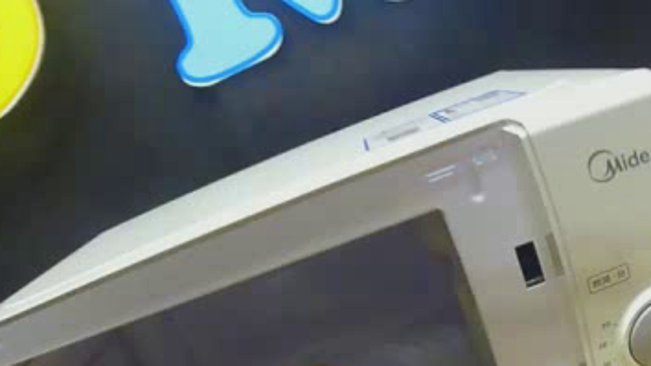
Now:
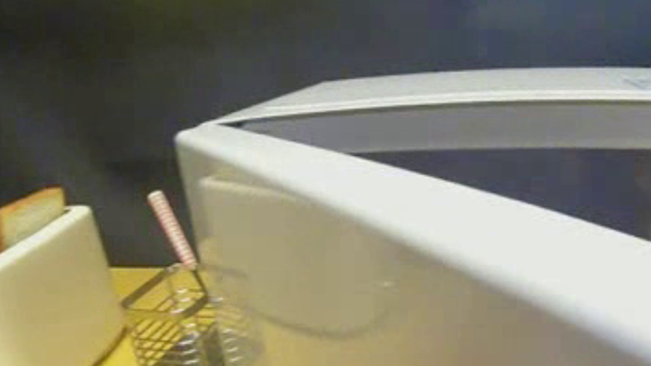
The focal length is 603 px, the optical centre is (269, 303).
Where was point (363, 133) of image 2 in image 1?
[89, 315]
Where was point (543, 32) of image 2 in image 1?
[303, 99]
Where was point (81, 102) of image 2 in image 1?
out of view
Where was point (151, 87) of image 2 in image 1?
out of view
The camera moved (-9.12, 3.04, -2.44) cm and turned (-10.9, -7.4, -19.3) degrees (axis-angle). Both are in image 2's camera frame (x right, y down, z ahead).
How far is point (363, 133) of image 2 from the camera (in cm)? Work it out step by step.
In image 1: (89, 315)
Lens distortion: too large to triangulate
Estimated depth ≈ 31.7 cm
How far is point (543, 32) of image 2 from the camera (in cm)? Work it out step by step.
In image 1: (303, 99)
Lens distortion: too large to triangulate
Estimated depth ≈ 51.1 cm
